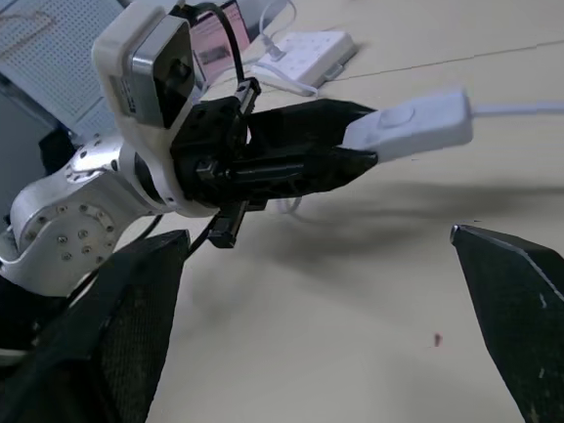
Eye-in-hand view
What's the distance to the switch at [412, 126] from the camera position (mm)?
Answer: Maybe 164 mm.
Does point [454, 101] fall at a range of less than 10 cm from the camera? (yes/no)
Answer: No
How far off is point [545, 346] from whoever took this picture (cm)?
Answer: Approximately 7 cm.
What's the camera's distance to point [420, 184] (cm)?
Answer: 25 cm from the camera.
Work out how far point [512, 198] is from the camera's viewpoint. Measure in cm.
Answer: About 20 cm.
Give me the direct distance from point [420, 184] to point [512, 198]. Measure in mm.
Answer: Roughly 56 mm in a straight line.
